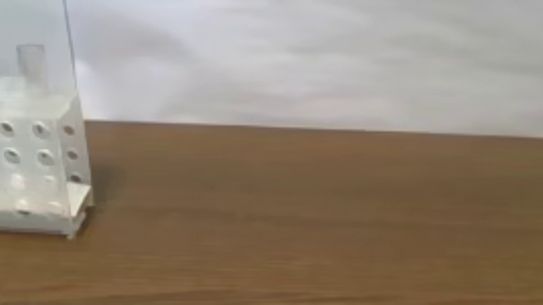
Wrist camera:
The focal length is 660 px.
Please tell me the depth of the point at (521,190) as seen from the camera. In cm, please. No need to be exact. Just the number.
54
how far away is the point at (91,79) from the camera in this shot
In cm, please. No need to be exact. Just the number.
63
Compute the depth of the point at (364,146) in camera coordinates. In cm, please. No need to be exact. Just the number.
61
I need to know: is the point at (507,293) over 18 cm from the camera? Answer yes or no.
Yes.
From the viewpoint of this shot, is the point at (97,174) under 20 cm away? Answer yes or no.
No.
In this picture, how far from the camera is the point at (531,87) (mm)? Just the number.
620
